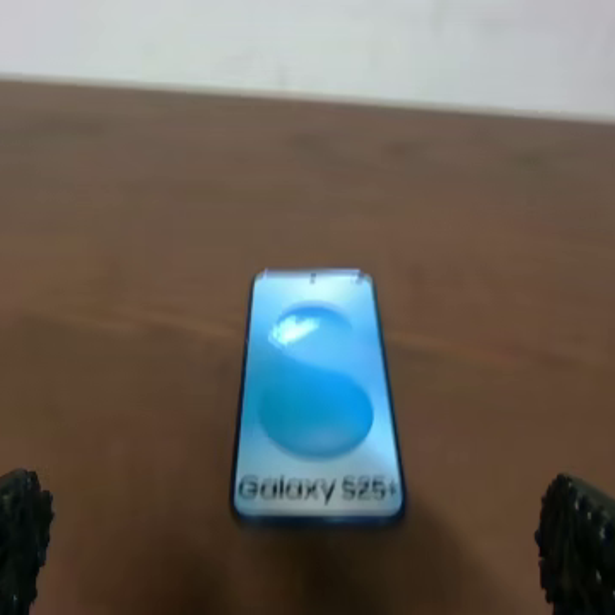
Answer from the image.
Input: Is the width of the phone at <316, 468> above 5 centimeters?
Output: Yes
Input: Give the depth of the phone at <316, 468> relative to the camera. Roughly is fine.
Output: Approx. 24 centimeters
